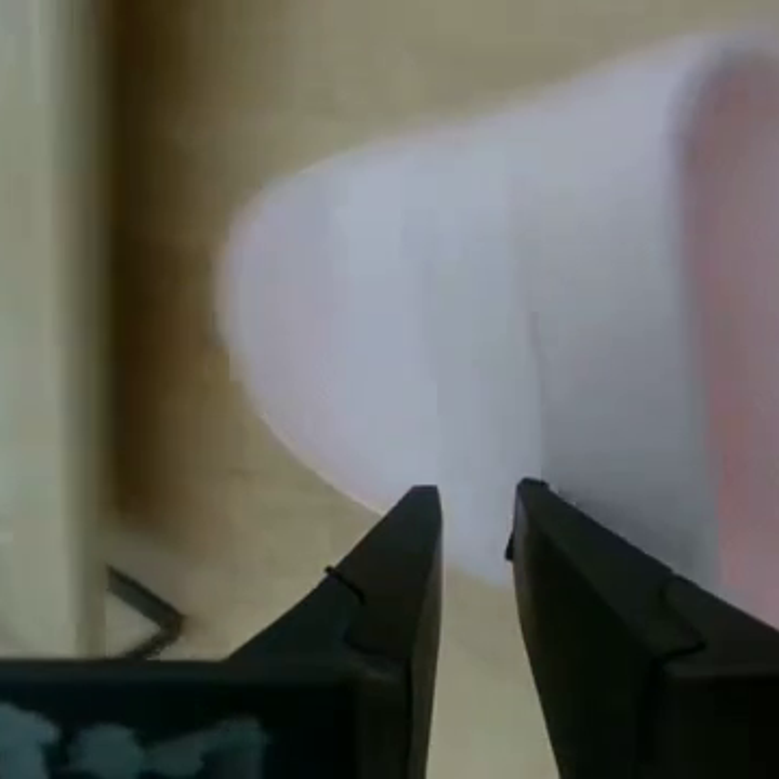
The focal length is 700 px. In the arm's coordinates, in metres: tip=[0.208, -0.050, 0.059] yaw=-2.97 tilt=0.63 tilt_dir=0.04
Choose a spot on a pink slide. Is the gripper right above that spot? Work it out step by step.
Pink slide: pixel (611, 327)
Where the gripper would land: (543, 461)
Gap right in the picture ≈ 0.012 m
Gap up in the picture ≈ 0.026 m
Picture right, in the arm's axes = (cos(yaw), sin(yaw)) = (cos(-2.97), sin(-2.97)) = (-0.985, -0.171)
Picture up, in the arm's axes = (-sin(yaw), cos(yaw)) = (0.171, -0.985)
Move = gap right × picture right + gap up × picture up = 0.012 × (-0.985, -0.171) + 0.026 × (0.171, -0.985) = (-0.007, -0.028) m
New position = tip + move = (0.208, -0.050) + (-0.007, -0.028) = (0.201, -0.078) m
Distance to move = √((-0.007)² + (-0.028)²) = 0.029 m
Lined up (within 0.02 m)? 0.029 ≥ 0.02, so no
